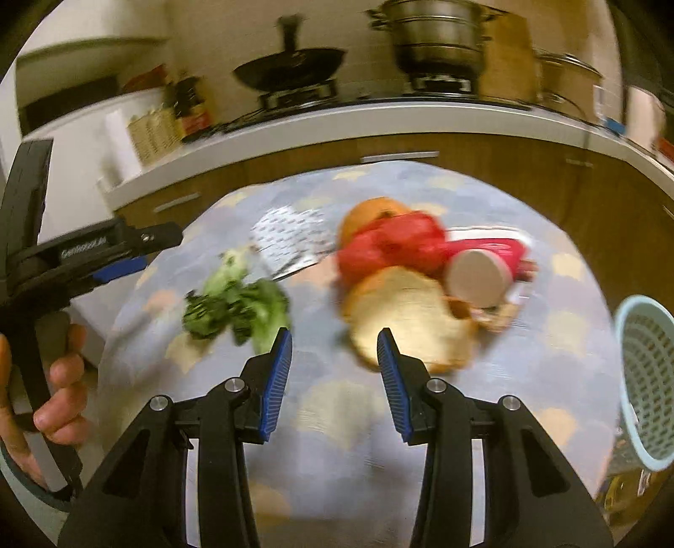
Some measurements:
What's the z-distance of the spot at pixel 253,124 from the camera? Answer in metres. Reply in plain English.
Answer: The distance between the camera and the spot at pixel 253,124 comes out to 0.460 m.
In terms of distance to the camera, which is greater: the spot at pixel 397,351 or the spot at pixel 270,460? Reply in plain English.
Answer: Between the spot at pixel 270,460 and the spot at pixel 397,351, the one that lies farther from the camera is the spot at pixel 270,460.
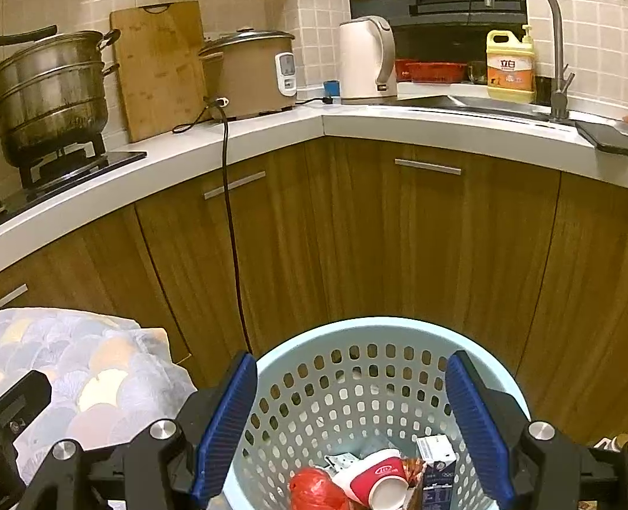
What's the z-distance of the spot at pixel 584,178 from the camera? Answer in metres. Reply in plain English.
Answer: The distance between the camera and the spot at pixel 584,178 comes out to 0.432 m.
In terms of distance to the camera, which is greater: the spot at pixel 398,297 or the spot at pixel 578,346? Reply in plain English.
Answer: Between the spot at pixel 578,346 and the spot at pixel 398,297, the one that lies farther from the camera is the spot at pixel 398,297.
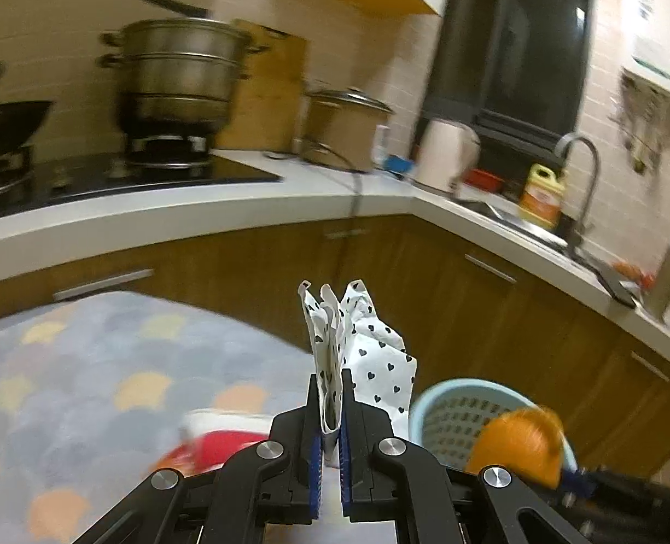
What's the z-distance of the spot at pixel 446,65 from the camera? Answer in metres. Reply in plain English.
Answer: The distance between the camera and the spot at pixel 446,65 comes out to 1.341 m.
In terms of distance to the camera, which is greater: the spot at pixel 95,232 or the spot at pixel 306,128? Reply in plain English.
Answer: Between the spot at pixel 306,128 and the spot at pixel 95,232, the one that lies farther from the camera is the spot at pixel 306,128.
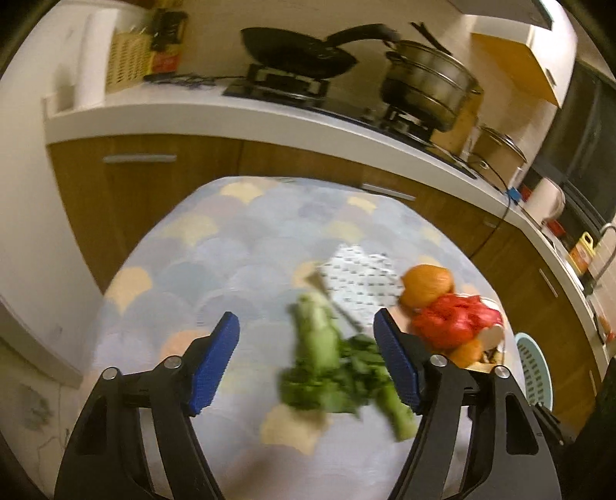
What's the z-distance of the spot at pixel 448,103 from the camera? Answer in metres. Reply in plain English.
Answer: The distance between the camera and the spot at pixel 448,103 comes out to 0.510 m.
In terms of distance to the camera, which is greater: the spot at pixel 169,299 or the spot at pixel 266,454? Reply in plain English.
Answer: Between the spot at pixel 266,454 and the spot at pixel 169,299, the one that lies farther from the camera is the spot at pixel 169,299.
